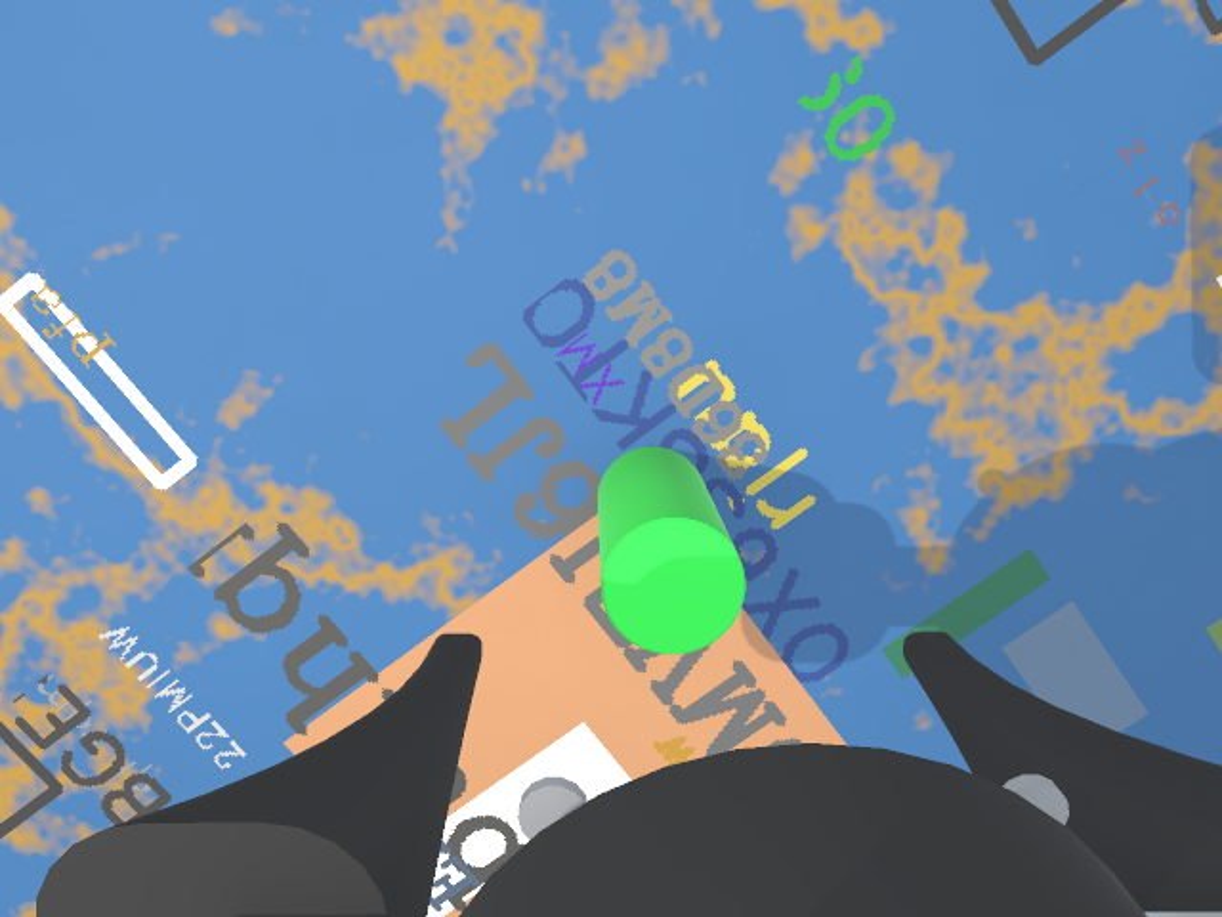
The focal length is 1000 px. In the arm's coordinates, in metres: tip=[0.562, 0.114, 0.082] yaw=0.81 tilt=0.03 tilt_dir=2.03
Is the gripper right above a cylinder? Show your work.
Cylinder: pixel (665, 554)
Where the gripper would land: (672, 568)
Error right in the picture ≈ -0.001 m
Error up in the picture ≈ 0.002 m
Picture right, in the arm's axes = (cos(yaw), sin(yaw)) = (cos(0.81), sin(0.81)) = (0.689, 0.724)
Picture up, in the arm's axes = (-sin(yaw), cos(yaw)) = (-0.724, 0.689)
Move = error right × picture right + error up × picture up = -0.001 × (0.689, 0.724) + 0.002 × (-0.724, 0.689) = (-0.002, 0.001) m
New position = tip + move = (0.562, 0.114) + (-0.002, 0.001) = (0.560, 0.115) m
Length of the move = √((-0.002)² + 0.001²) = 0.002 m
Lined up (within 0.02 m)? 0.002 < 0.02, so yes
